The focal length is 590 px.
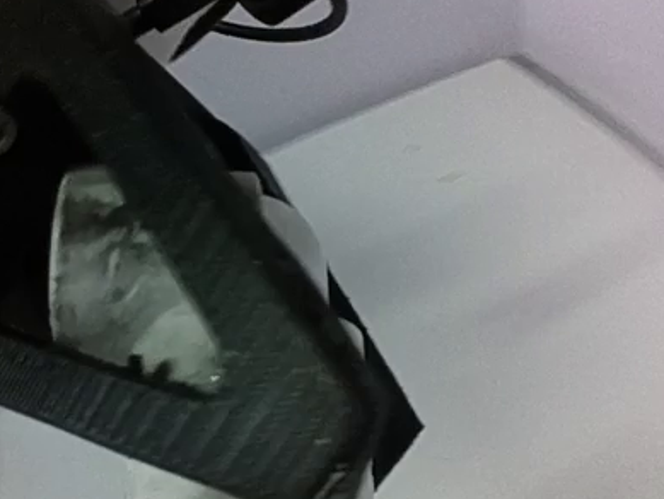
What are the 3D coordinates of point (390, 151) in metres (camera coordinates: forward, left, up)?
(0.614, -0.062, 0.103)

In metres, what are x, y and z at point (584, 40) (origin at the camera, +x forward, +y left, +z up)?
(0.605, -0.292, 0.237)

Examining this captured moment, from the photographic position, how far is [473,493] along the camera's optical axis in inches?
14.52

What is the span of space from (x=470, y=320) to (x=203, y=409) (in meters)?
0.422

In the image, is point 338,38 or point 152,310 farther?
point 338,38

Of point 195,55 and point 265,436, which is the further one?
point 195,55

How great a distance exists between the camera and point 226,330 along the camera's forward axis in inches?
2.52

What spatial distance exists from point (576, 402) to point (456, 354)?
10.0 centimetres

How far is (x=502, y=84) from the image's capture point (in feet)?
2.260

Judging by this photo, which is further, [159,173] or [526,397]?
[526,397]

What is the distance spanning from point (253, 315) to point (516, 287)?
1.476 ft

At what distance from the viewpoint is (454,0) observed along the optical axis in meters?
0.670

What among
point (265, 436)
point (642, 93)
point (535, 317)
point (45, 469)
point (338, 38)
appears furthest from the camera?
point (338, 38)

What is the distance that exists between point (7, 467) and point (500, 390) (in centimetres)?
39.0

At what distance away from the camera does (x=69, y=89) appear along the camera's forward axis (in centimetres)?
6.7

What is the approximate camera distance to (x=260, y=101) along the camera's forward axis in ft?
2.103

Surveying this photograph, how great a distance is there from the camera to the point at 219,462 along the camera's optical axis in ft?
0.203

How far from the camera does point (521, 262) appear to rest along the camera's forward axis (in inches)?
19.67

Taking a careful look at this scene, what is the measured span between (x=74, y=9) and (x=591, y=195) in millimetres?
566

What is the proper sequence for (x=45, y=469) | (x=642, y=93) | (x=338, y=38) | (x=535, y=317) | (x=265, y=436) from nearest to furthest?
(x=265, y=436) → (x=45, y=469) → (x=535, y=317) → (x=642, y=93) → (x=338, y=38)

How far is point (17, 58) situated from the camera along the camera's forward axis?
0.067m

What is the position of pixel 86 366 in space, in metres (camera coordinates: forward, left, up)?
(0.065, 0.029, -0.014)

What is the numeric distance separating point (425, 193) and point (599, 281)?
185mm
